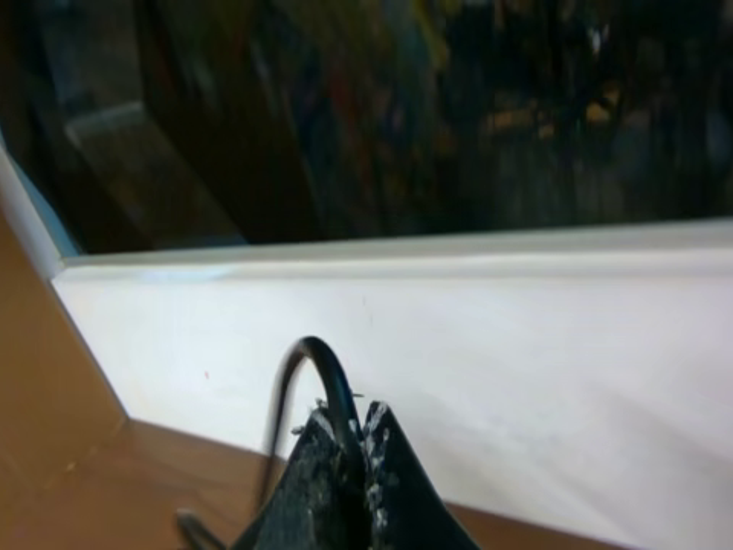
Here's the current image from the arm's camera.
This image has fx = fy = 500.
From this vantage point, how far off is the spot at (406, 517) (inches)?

2.4 in

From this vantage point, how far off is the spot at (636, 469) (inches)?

20.7 in

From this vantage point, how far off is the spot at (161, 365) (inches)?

35.3 in

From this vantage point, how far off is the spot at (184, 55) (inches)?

30.5 in

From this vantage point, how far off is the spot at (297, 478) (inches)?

2.8 in

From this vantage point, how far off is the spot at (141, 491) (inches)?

34.1 in

